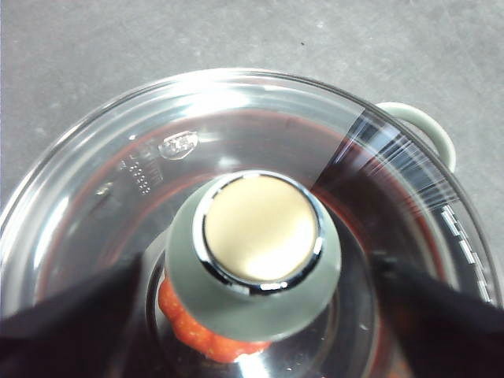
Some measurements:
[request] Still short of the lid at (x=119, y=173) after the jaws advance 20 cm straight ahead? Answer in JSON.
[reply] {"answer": false}
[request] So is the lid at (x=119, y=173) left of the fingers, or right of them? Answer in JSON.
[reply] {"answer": "left"}
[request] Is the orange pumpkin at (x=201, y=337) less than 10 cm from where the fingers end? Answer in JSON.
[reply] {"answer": true}
